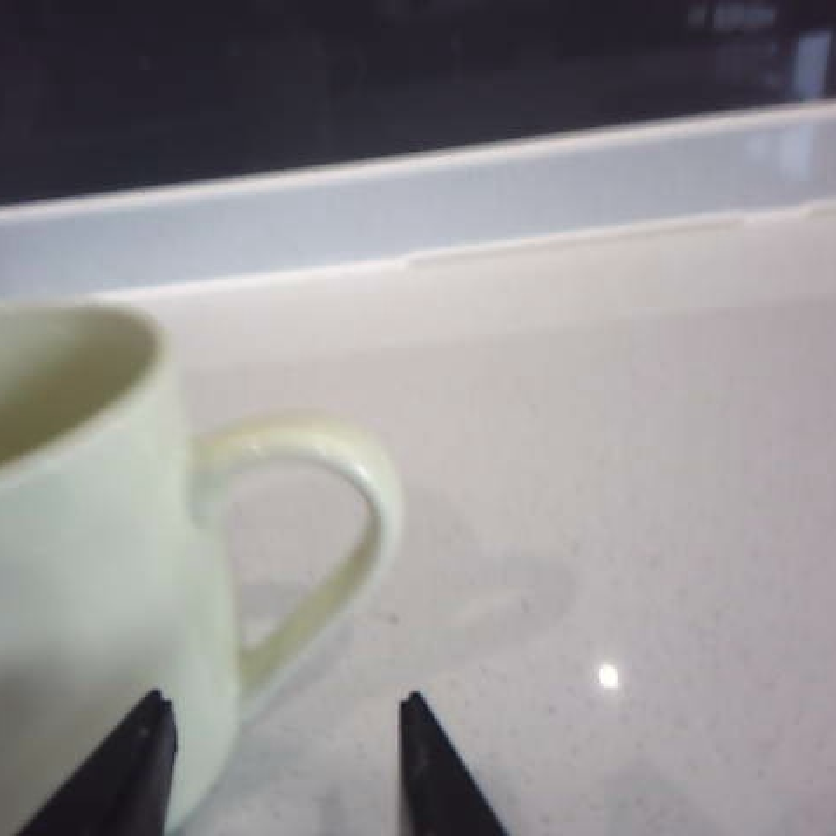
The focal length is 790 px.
**What's the planar correction from the current tool axis to the handle? In centimetres, please. Use a full sentence.**
Depth aside, aligning with the handle needs a move of 0.2 cm to the right and 0.5 cm up.

**Quick one: lateral offset from the jaws to the mug? In centimetres, please. Use a full sentence.**
The TCP must translate sideways to align with the mug, by 4.2 cm to the left.

